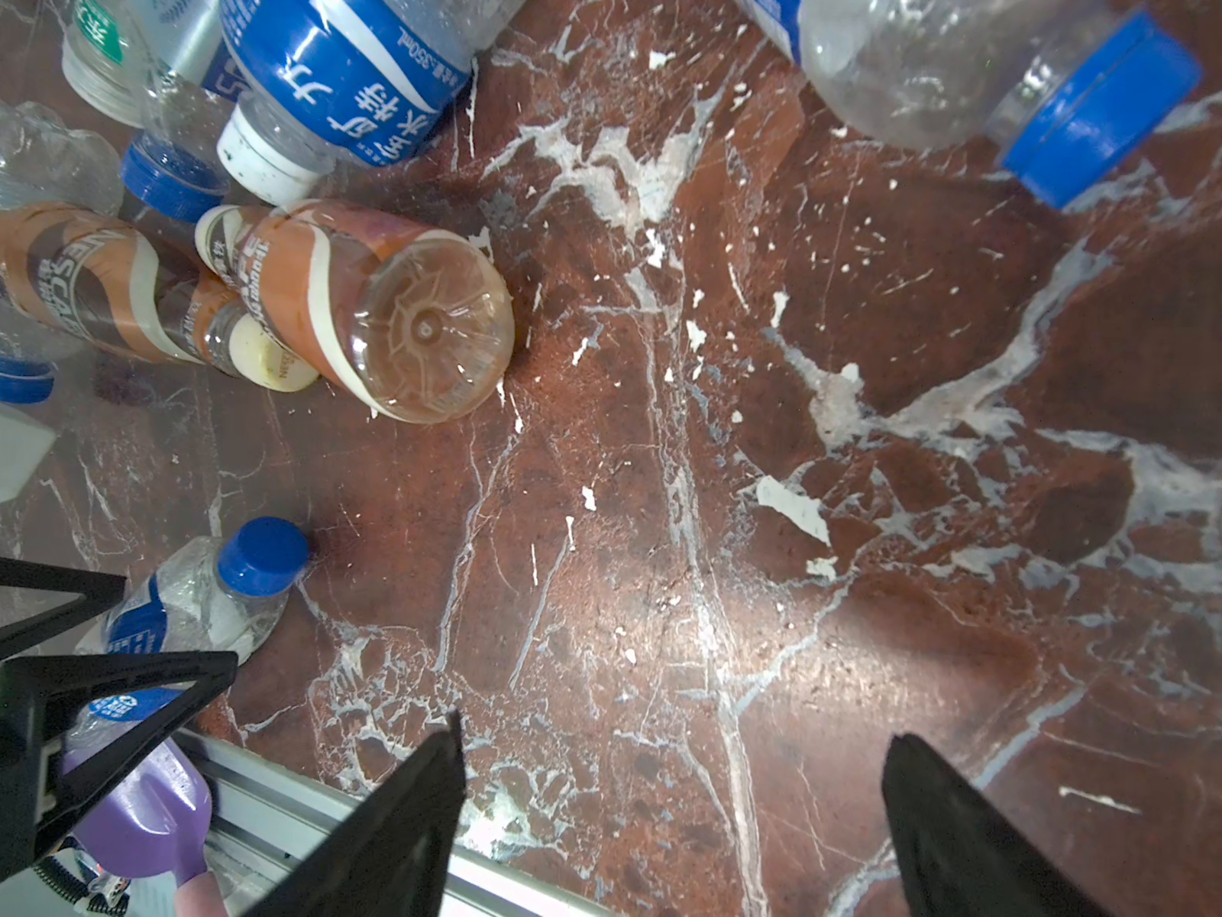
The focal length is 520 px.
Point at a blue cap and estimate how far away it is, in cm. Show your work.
Position in the image: (1136, 78)
Endpoints: (1066, 80), (1133, 147)
Apparent span = sqrt((1133 - 1066)^2 + (147 - 80)^2) = 95 px
Actual span ≈ 1.8 cm
Depth = focal length * actual span / apparent span = 520 * 1.8 / 95 = 9.9 cm
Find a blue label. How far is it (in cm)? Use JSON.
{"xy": [337, 59], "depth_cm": 16.2}
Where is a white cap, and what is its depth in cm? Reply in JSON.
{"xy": [255, 163], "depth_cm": 18.8}
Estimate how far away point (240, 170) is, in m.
0.19
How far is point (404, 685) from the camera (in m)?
0.23
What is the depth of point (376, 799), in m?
0.08
